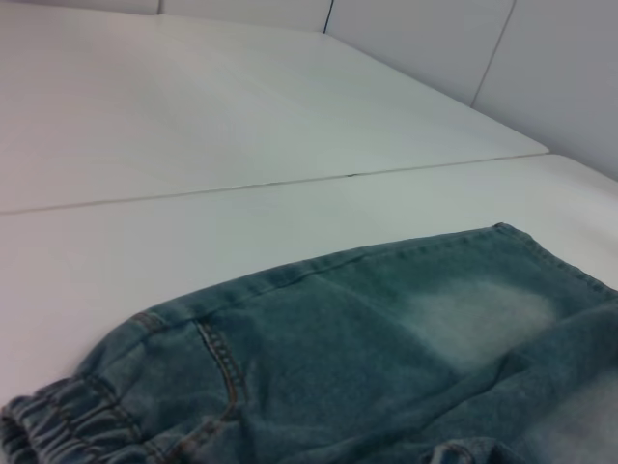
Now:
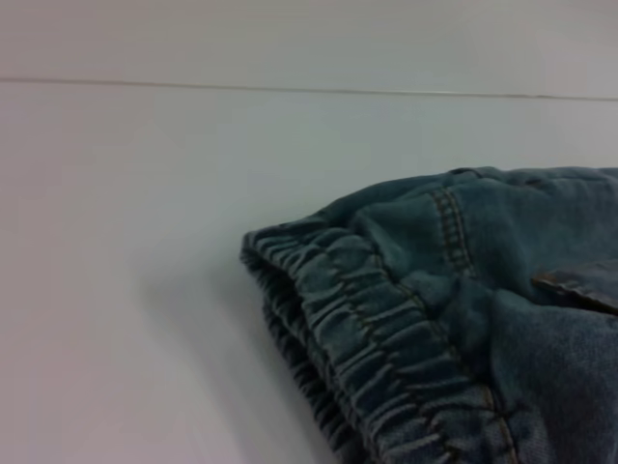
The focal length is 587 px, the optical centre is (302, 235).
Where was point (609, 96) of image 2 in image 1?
[336, 179]
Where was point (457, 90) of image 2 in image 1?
[207, 192]
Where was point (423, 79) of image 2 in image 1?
[177, 187]
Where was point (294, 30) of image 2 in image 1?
[49, 156]
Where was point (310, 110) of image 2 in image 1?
[67, 231]
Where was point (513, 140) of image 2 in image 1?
[256, 230]
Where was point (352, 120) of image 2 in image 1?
[110, 234]
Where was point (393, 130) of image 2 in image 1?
[149, 238]
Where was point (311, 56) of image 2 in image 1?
[67, 179]
